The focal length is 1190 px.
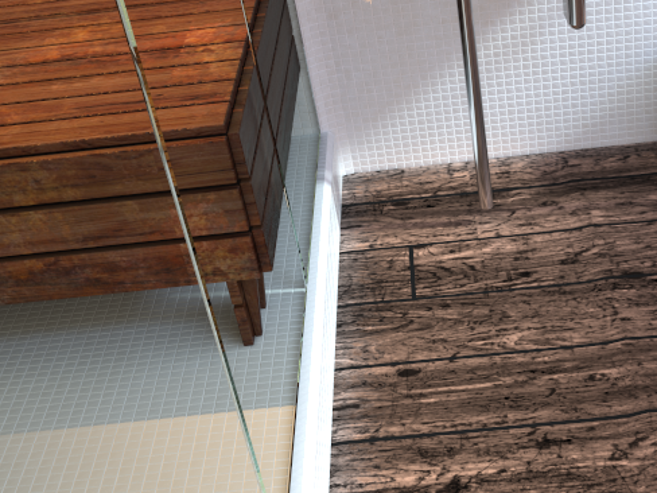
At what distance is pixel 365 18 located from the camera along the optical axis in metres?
2.58

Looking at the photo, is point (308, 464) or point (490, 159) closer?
point (308, 464)

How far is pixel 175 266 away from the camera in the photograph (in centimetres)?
117

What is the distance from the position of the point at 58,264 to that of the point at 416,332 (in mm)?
1398

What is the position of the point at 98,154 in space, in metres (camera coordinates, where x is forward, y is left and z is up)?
(0.97, 0.18, 0.07)

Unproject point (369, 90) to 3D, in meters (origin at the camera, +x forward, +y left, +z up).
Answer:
(2.67, -0.09, 0.35)

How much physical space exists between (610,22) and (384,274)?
2.50ft

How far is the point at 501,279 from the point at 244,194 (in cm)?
83

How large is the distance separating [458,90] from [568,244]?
491 mm

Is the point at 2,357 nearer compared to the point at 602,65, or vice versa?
the point at 2,357

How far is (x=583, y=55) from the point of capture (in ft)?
8.56

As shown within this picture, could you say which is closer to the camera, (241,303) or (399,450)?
(241,303)

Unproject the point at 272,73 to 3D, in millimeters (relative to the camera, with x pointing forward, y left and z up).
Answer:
(2038, 93, 292)

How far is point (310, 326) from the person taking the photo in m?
2.02

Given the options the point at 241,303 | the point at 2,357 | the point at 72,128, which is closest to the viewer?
the point at 2,357

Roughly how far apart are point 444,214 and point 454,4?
0.45m

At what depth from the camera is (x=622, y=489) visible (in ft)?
5.73

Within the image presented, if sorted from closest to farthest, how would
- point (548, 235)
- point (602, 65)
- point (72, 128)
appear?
point (72, 128) < point (548, 235) < point (602, 65)

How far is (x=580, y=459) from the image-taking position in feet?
5.96

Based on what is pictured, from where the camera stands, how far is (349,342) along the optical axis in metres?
2.19

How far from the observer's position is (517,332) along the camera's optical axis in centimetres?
213

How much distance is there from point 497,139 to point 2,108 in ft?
6.74

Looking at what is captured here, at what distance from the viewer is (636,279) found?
7.30 ft
